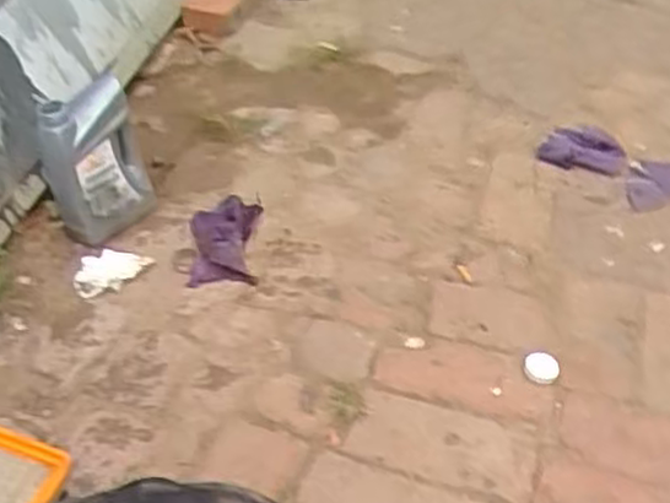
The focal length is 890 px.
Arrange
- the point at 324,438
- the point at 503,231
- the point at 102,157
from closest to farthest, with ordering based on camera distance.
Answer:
the point at 324,438, the point at 102,157, the point at 503,231

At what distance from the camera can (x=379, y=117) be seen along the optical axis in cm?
154.4

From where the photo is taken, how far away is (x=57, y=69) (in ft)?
4.285

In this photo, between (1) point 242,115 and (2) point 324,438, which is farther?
(1) point 242,115

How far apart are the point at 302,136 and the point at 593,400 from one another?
2.108 ft

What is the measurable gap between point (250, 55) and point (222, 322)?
0.586 meters

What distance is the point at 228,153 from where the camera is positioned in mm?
1458

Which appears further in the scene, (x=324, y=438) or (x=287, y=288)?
(x=287, y=288)

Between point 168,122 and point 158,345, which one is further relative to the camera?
point 168,122

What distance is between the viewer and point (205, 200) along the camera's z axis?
134.3 cm

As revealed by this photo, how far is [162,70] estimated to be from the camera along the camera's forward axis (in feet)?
5.065

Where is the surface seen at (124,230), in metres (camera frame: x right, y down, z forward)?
(-0.299, -0.030, 1.271)

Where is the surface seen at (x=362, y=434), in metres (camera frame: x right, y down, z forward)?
(0.034, 0.227, 1.094)

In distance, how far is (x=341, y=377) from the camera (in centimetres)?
115.5

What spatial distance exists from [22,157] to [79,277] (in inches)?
7.42

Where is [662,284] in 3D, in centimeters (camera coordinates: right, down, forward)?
(49.4, 4.9, 133.9)

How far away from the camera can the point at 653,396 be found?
1.178 meters

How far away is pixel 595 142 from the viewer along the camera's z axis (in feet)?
5.160

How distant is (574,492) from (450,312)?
31.3 centimetres

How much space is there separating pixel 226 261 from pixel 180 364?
176 millimetres

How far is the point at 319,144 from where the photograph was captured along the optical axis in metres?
1.486

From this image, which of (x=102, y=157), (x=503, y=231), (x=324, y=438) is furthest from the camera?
(x=503, y=231)

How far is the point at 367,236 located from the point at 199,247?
0.252m
